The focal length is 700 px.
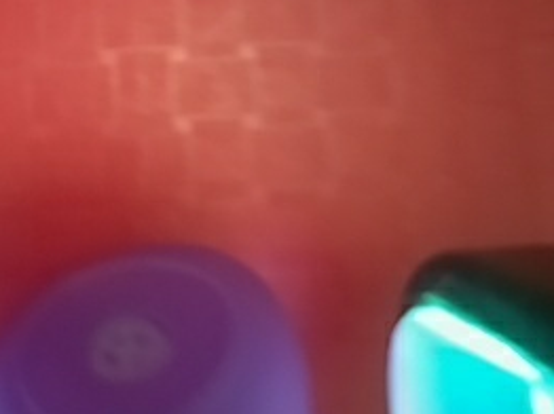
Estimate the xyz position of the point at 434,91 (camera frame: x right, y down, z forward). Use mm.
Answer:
(19, -14, 89)

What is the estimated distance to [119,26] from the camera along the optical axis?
80 millimetres

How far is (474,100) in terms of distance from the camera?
0.09 meters

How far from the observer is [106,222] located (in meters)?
0.08

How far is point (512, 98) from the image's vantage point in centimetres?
9.1

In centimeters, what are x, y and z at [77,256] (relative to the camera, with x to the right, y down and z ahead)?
(-2.3, 0.6, 8.1)

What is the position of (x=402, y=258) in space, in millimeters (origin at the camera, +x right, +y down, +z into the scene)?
(15, 6, 89)

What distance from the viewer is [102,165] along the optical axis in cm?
8.1

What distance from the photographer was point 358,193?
3.44 inches

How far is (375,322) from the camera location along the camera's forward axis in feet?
0.29

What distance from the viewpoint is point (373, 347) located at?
89 mm

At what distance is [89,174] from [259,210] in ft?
0.07

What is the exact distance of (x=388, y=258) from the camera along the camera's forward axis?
0.09 metres
